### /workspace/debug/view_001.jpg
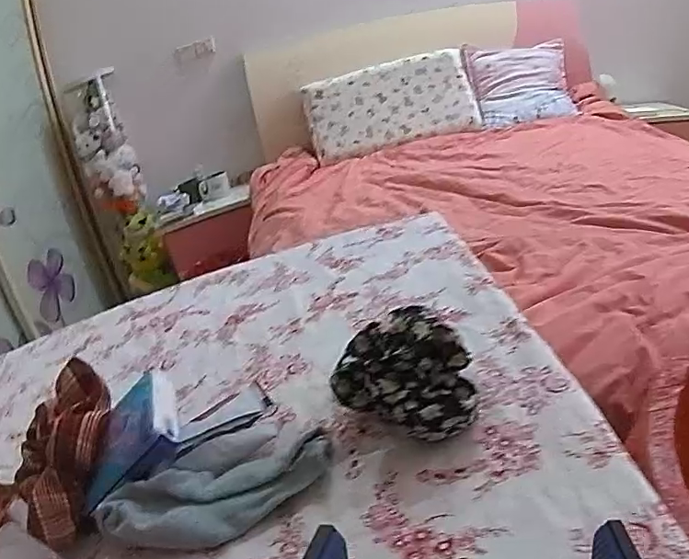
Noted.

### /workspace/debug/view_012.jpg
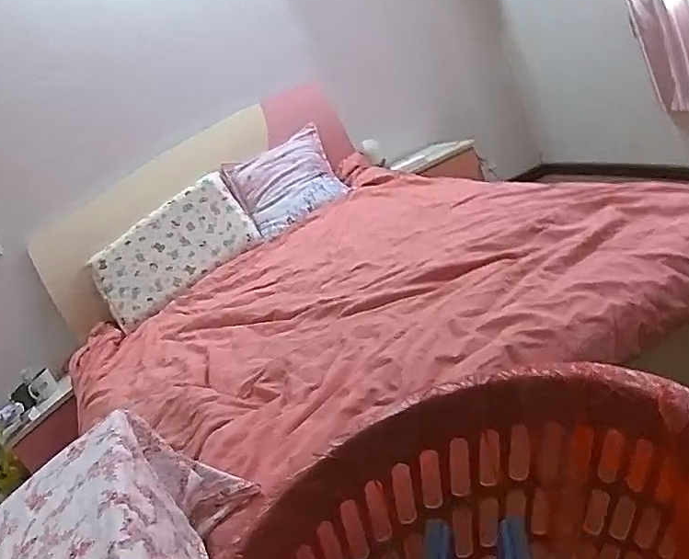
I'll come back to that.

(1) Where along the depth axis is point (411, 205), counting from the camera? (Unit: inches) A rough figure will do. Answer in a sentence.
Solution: From the viewpoint of this photo, point (411, 205) is 70 inches away.
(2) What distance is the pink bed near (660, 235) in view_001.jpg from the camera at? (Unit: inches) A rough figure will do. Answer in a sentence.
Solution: In camera coordinates, the pink bed near (660, 235) in view_001.jpg has a depth of 40 inches.
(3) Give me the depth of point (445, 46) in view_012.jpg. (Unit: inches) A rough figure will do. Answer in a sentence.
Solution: The camera sees point (445, 46) in view_012.jpg at a depth of 114 inches.
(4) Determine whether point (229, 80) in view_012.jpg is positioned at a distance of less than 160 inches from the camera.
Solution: yes
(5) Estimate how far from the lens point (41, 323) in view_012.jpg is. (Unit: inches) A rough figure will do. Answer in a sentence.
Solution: The range from the camera to point (41, 323) in view_012.jpg is 91 inches.
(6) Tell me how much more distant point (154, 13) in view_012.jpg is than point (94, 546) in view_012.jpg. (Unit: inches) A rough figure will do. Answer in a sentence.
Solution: The camera's distance to point (154, 13) in view_012.jpg is greater than its distance to point (94, 546) in view_012.jpg by 79 inches.
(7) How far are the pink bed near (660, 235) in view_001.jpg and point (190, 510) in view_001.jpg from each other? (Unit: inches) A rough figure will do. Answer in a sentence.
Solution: A straight line from the pink bed near (660, 235) in view_001.jpg to point (190, 510) in view_001.jpg would be 42 inches long.
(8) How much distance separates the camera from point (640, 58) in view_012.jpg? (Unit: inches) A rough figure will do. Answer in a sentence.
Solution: Seen from the camera, point (640, 58) in view_012.jpg lies at a depth of 88 inches.
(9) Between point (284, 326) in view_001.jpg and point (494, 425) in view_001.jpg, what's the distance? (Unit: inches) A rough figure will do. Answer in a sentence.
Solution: Measured in 3D, the distance from point (284, 326) in view_001.jpg to point (494, 425) in view_001.jpg is 8 inches.
